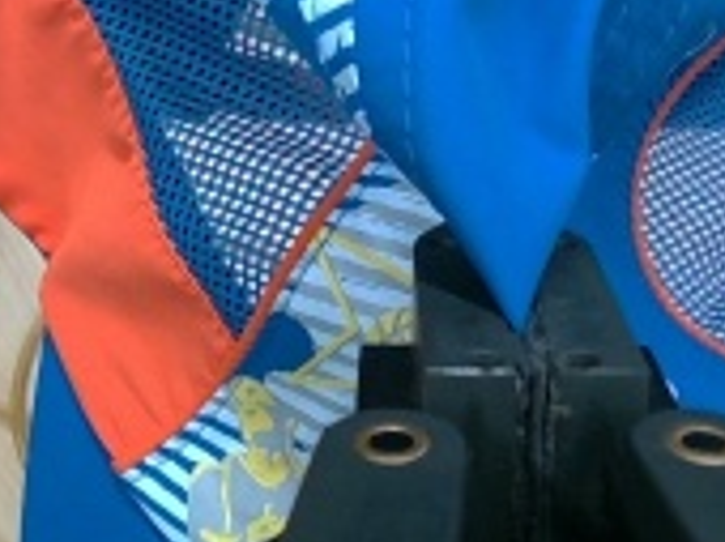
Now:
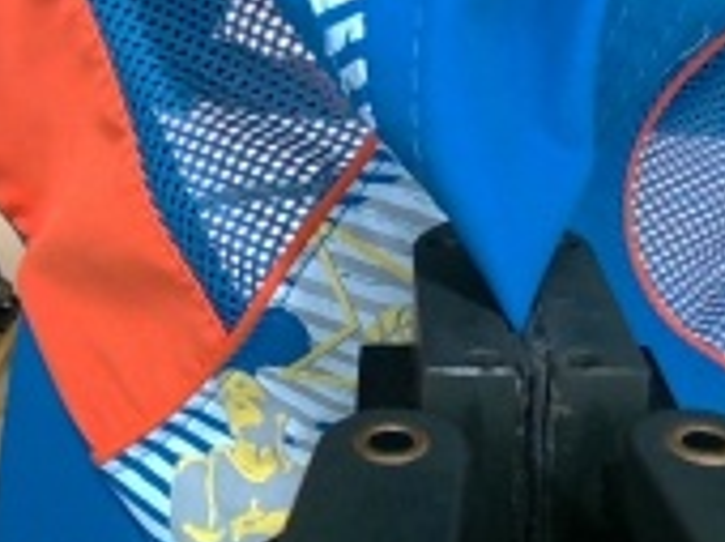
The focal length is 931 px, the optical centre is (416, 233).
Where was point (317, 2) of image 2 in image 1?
moved
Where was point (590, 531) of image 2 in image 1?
on the gripper
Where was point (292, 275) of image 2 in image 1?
moved
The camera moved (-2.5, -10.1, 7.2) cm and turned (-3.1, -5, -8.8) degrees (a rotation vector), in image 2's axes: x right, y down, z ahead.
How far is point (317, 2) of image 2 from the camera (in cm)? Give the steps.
Same point in image 1: it moved, so can't triangulate
Estimated depth ≈ 9.6 cm
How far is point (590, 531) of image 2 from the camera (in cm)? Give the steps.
Same point in image 1: it moves with the camera, so can't triangulate
Estimated depth ≈ 8.1 cm
